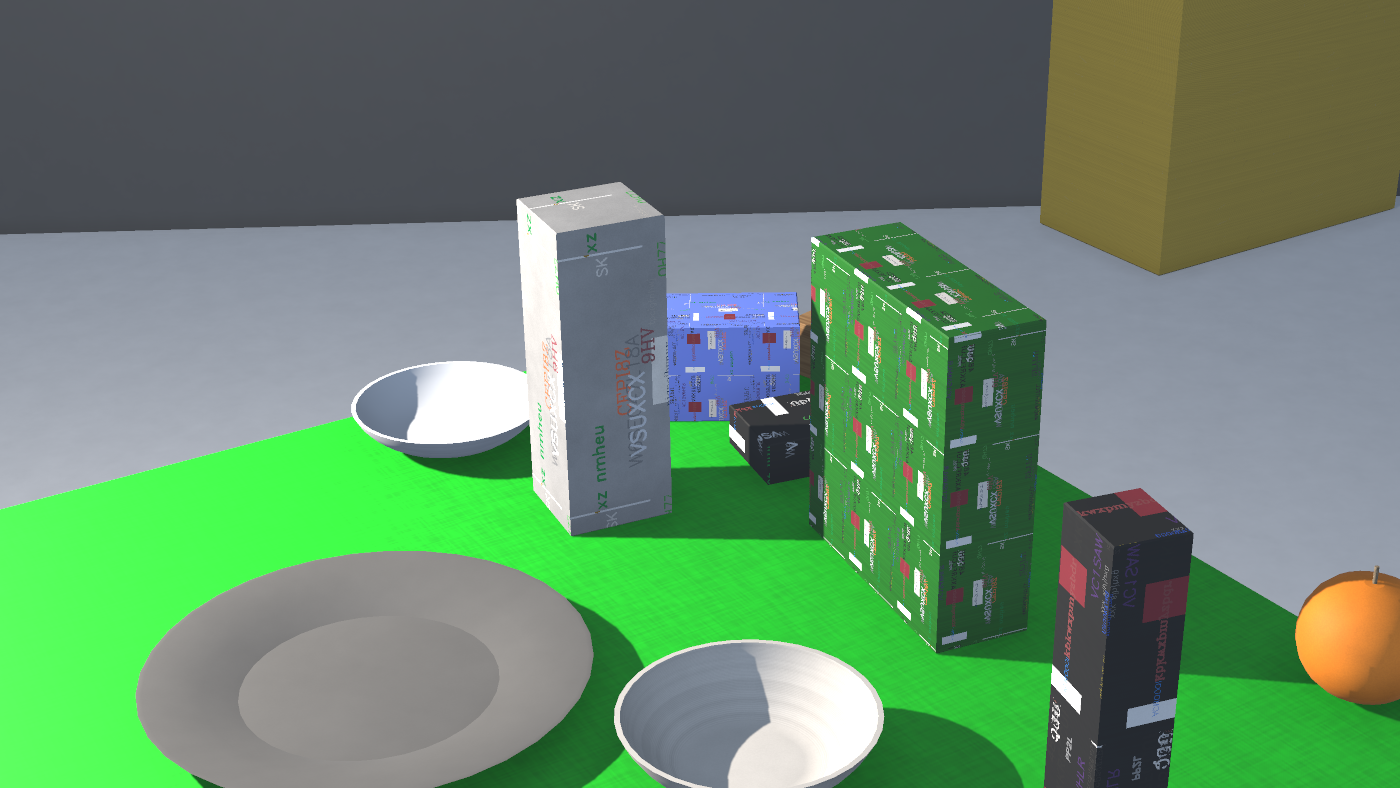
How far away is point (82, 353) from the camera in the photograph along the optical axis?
12.231ft

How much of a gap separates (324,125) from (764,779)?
11.108ft

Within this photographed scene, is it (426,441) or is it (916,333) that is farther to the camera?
(426,441)

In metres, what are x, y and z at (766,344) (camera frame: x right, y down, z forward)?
(0.046, -0.034, 1.390)

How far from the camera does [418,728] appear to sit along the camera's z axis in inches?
42.37

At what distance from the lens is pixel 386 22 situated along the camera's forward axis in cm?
413.4

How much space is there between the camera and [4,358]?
146.19 inches

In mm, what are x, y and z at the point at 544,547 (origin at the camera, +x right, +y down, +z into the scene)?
(-98, 96, 1258)

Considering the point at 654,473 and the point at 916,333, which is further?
the point at 654,473

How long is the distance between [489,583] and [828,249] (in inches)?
11.10

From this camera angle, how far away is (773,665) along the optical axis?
108.8 centimetres

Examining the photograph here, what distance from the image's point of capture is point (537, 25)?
4148mm

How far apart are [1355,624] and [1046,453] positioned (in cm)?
225.5

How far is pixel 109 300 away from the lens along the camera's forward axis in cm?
395.8

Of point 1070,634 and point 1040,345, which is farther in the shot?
point 1040,345

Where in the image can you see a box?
(596, 355)

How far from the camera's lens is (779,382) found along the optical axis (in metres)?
1.40

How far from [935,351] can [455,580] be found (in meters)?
0.33
